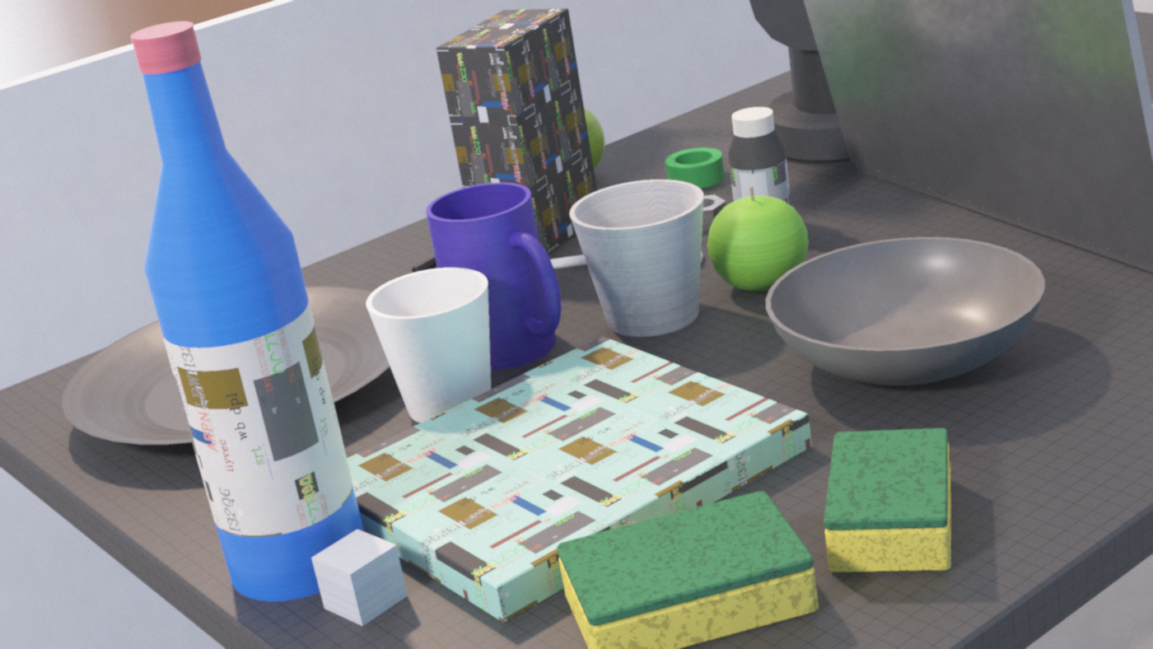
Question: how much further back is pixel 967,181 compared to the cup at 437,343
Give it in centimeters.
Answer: 20.2

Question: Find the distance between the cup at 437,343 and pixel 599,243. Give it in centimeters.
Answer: 14.0

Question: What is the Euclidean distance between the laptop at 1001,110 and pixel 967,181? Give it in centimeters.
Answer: 9.2

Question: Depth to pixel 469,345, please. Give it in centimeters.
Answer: 102.5

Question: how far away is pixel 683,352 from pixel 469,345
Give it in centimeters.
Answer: 14.9

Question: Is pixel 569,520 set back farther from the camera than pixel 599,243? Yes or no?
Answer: No.

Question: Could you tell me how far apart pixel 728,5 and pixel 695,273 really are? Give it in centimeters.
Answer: 88.6

